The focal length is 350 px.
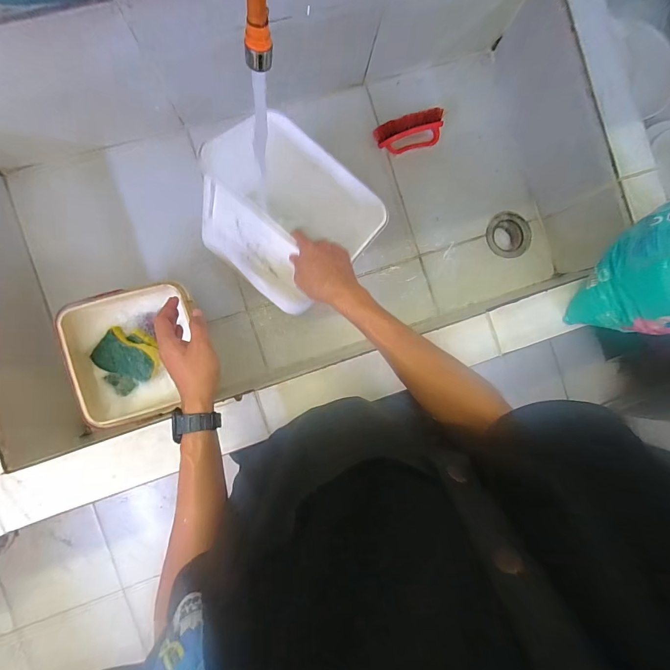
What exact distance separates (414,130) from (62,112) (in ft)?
2.16

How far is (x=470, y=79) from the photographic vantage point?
0.79 m

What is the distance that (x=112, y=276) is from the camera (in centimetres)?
82.8

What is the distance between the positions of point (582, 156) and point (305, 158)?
1.731ft

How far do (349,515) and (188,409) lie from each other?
0.828 ft

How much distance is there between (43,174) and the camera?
2.323ft

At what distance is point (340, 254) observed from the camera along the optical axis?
0.49m

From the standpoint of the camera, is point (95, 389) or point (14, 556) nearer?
point (95, 389)

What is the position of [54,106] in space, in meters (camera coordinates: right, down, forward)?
(-0.469, -0.381, 0.586)

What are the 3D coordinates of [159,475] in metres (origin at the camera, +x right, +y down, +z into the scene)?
(-0.271, 0.218, 0.543)

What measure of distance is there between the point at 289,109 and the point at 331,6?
253mm

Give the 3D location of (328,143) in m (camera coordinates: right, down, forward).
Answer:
(-0.015, -0.425, 0.778)

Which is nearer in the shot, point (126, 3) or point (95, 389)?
point (126, 3)

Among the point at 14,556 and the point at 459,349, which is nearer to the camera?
the point at 459,349

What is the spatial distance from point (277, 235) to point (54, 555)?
1.58m

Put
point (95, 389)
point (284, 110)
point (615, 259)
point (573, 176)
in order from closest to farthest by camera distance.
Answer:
1. point (615, 259)
2. point (95, 389)
3. point (573, 176)
4. point (284, 110)

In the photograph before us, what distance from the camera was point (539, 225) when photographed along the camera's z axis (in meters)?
0.80

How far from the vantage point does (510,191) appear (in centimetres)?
81.7

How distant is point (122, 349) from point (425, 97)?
825 mm

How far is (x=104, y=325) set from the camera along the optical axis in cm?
61.2

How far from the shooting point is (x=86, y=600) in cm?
132.1

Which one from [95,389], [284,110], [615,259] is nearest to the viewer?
[615,259]

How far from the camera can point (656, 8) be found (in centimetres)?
79.8
